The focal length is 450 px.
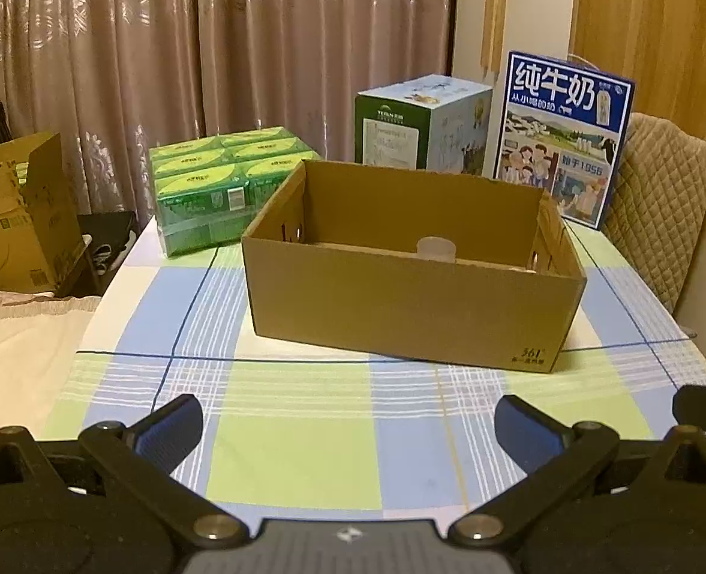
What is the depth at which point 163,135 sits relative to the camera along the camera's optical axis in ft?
5.074

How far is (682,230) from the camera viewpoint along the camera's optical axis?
0.841 m

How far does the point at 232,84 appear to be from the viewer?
1.426m

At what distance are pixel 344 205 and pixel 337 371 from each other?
254mm

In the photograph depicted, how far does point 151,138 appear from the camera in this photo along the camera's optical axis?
1.541 m

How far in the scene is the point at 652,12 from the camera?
626 millimetres

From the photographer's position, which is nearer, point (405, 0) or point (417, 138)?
point (417, 138)

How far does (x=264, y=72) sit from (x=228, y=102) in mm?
166

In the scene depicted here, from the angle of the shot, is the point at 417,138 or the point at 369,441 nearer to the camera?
the point at 369,441

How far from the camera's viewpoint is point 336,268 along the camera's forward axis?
0.419 metres

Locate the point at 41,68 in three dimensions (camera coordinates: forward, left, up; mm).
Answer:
(1274, 1212, 856)

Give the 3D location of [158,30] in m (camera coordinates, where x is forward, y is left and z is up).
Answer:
(1.300, 0.691, 0.915)

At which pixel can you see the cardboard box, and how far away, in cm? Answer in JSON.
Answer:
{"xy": [409, 298], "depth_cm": 42.5}

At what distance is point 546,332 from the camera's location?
422 millimetres

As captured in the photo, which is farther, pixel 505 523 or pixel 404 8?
pixel 404 8

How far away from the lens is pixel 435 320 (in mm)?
437

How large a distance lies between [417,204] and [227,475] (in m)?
0.414

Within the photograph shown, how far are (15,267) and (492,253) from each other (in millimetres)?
1191
